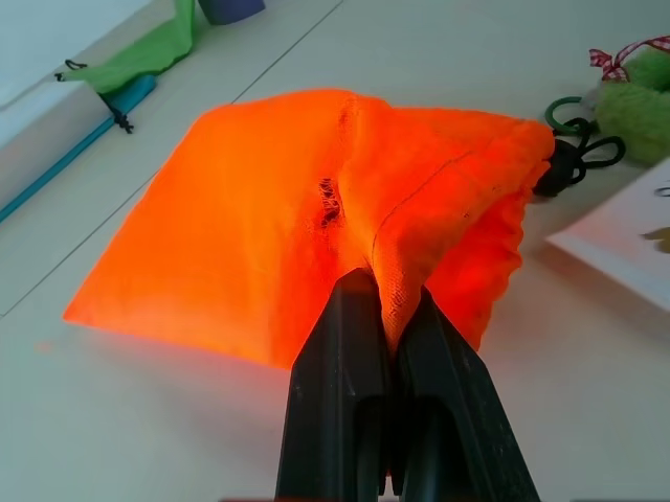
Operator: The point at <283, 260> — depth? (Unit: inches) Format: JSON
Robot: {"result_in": 5.1}
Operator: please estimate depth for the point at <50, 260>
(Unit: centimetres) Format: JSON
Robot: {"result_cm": 25.2}
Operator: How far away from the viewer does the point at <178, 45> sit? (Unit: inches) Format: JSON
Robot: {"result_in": 16.7}
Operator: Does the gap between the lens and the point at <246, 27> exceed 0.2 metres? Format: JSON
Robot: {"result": true}
